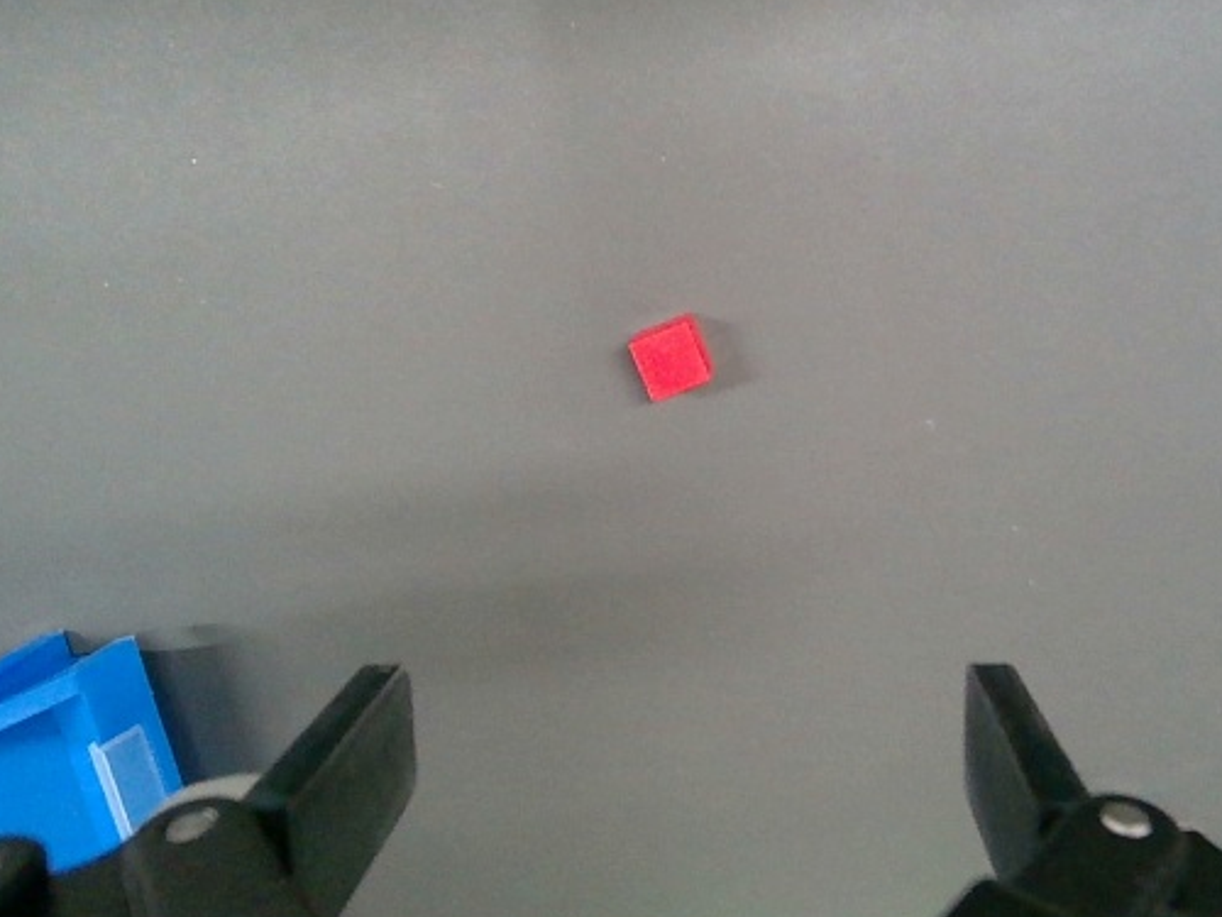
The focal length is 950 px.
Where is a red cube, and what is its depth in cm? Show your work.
Pixel: (668, 350)
Endpoints: (638, 371), (704, 345)
Span in the image = sqrt((704 - 638)**2 + (371 - 345)**2) = 71 px
Actual span ~ 4.2 cm
Distance from the camera = focal length * actual span / span in the image = 950 * 4.2 / 71 = 56.2 cm
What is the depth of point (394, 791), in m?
0.144
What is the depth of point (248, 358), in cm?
56.2
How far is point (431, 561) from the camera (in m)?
0.585
